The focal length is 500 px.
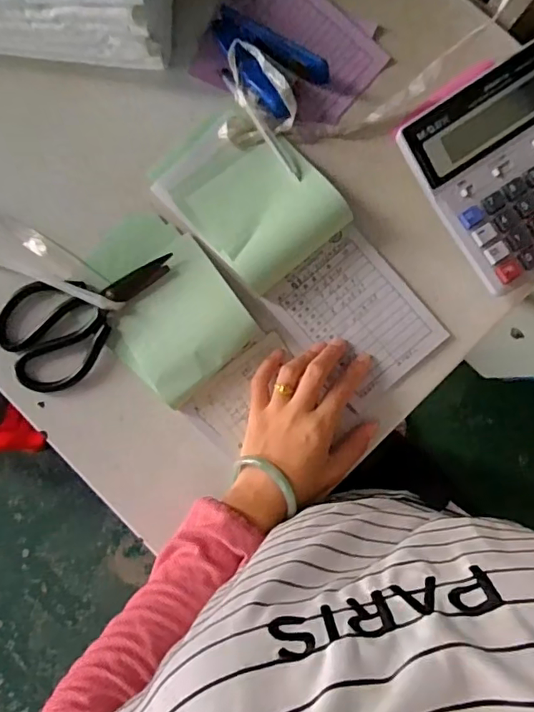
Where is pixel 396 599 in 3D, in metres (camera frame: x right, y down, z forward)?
(0.056, 0.105, 0.215)

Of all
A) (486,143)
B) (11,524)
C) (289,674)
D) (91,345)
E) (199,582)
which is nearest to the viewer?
(289,674)

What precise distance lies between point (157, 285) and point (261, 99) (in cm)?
19.0

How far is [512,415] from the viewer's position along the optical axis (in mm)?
1251

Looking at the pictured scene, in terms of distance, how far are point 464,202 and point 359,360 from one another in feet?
0.511

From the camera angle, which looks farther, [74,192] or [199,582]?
[74,192]

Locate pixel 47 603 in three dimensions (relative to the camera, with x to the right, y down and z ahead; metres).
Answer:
(-0.580, 0.654, 1.317)

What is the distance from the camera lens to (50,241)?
47.2 centimetres

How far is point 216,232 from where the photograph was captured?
0.445 m

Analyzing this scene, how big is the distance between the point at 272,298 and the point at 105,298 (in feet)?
0.493

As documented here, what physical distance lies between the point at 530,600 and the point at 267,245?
0.313m

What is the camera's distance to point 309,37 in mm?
456

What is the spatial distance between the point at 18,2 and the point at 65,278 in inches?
9.08

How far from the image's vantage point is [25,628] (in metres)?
1.305

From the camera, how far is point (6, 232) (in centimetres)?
47.3

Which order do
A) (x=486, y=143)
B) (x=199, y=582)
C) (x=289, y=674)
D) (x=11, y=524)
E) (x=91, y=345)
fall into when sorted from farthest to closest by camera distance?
(x=11, y=524) > (x=91, y=345) > (x=486, y=143) > (x=199, y=582) > (x=289, y=674)

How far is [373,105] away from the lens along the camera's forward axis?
1.483 feet

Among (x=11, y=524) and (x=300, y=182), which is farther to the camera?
(x=11, y=524)

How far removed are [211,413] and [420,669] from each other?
0.296 m

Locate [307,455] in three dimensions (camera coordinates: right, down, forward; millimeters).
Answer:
(33, 79, 396)

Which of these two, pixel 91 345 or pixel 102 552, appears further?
pixel 102 552

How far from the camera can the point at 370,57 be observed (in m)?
0.454

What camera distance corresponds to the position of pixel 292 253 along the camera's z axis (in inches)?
16.78
